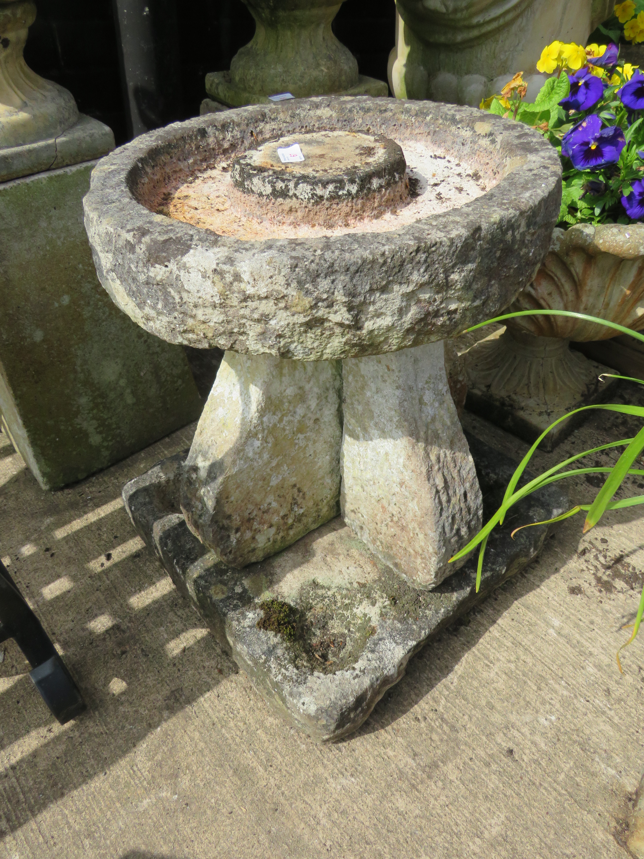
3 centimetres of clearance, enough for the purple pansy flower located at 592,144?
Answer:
no
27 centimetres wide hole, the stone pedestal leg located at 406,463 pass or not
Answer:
yes
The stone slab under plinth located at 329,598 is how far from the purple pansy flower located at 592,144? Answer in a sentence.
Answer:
The straight-line distance between the purple pansy flower located at 592,144 and the stone slab under plinth located at 329,598 is 60.6 centimetres.
